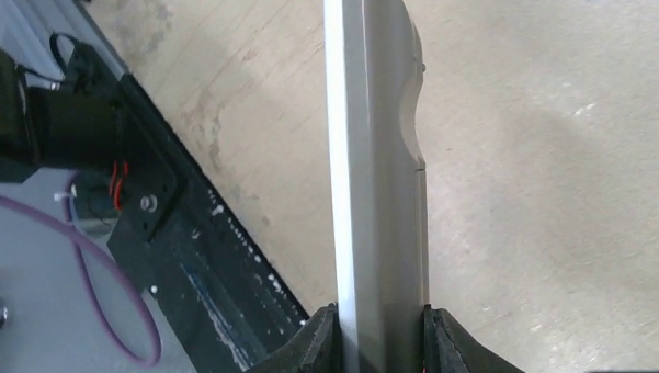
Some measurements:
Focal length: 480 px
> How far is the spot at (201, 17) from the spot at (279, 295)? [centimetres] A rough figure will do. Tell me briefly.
The distance of the spot at (201, 17) from the spot at (279, 295) is about 22 centimetres.
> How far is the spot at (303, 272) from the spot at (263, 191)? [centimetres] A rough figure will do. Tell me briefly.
The distance of the spot at (303, 272) from the spot at (263, 191) is about 6 centimetres.
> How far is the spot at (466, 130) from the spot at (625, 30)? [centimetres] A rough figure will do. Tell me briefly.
The distance of the spot at (466, 130) from the spot at (625, 30) is about 8 centimetres.
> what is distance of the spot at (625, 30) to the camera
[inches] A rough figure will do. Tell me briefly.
The spot at (625, 30) lies at roughly 8 inches from the camera.
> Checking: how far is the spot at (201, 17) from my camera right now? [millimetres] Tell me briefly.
The depth of the spot at (201, 17) is 382 millimetres.
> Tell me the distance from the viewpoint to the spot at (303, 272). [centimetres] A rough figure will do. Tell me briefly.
The spot at (303, 272) sits 31 centimetres from the camera.
